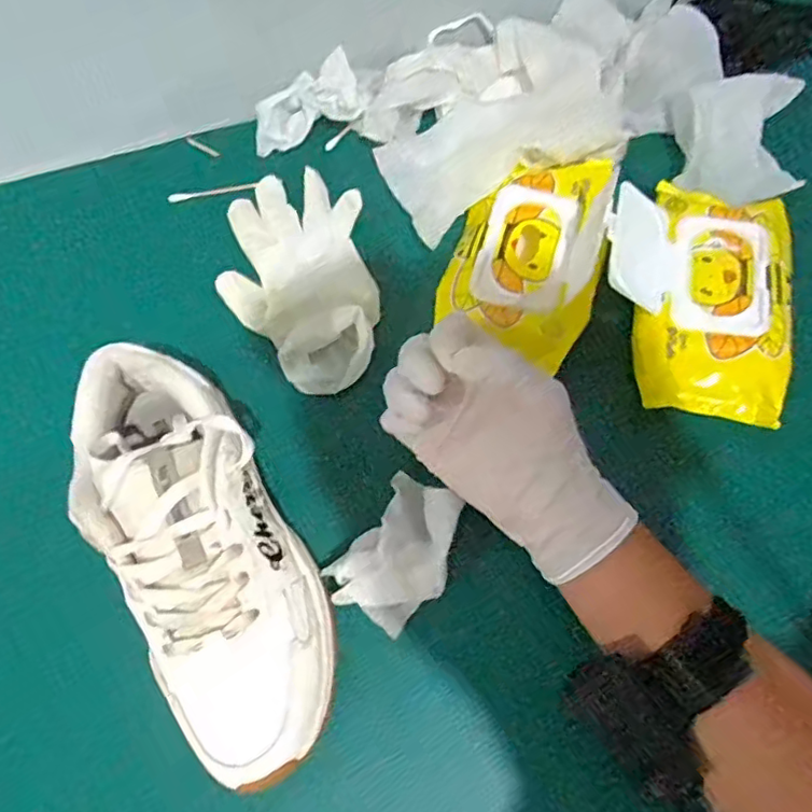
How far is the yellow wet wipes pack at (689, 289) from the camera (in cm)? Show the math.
Opposite edges: (695, 190), (695, 415)
Physical size ≈ 15.8 cm
Size in pixels = 415 − 190 = 225 px
Focal length ≈ 640 px
Depth = focal length × physical size ÷ size in pixels = 640 × 15.8 ÷ 225 = 44.9 cm
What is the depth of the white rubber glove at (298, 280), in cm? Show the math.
Opposite edges: (307, 166), (305, 394)
Physical size ≈ 17.3 cm
Size in pixels = √((307 − 305)² + (394 − 166)²) = 228 px
Depth = focal length × physical size ÷ size in pixels = 640 × 17.3 ÷ 228 = 48.6 cm
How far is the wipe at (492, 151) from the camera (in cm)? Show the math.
Opposite edges: (396, 200), (609, 96)
Physical size ≈ 18.8 cm
Size in pixels = √((609 − 396)² + (200 − 96)²) = 237 px
Depth = focal length × physical size ÷ size in pixels = 640 × 18.8 ÷ 237 = 50.8 cm
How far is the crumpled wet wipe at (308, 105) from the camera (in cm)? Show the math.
Opposite edges: (256, 151), (366, 96)
Physical size ≈ 10.1 cm
Size in pixels = √((366 − 256)² + (151 − 96)²) = 123 px
Depth = focal length × physical size ÷ size in pixels = 640 × 10.1 ÷ 123 = 52.6 cm
